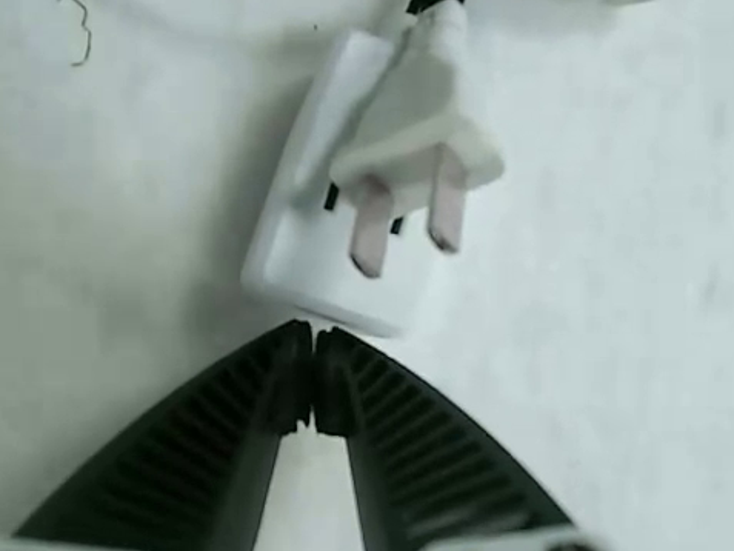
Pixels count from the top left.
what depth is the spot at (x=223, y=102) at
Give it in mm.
137

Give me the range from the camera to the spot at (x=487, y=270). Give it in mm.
145

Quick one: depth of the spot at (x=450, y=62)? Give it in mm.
115

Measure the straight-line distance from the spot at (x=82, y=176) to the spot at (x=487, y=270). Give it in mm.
83

